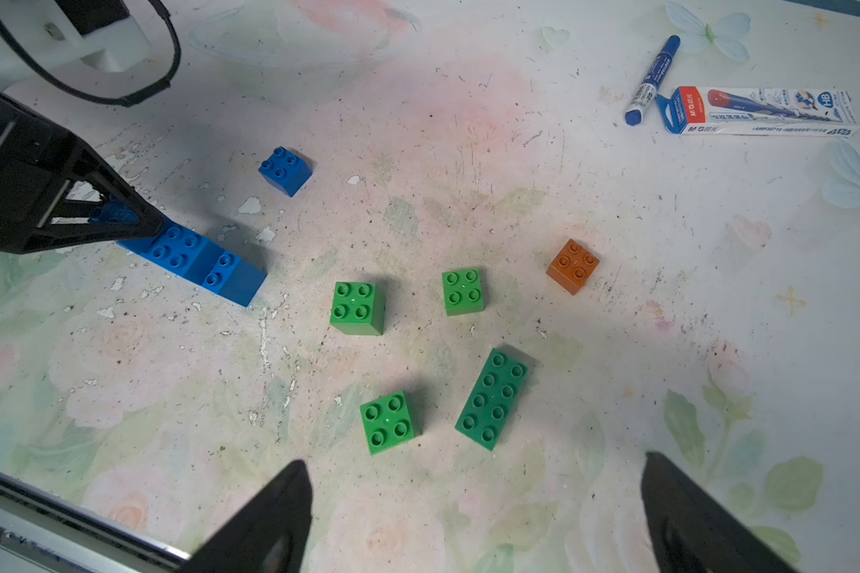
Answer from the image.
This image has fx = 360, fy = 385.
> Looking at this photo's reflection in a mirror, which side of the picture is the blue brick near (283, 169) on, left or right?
right
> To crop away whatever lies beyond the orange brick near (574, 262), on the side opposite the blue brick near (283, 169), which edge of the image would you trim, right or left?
right
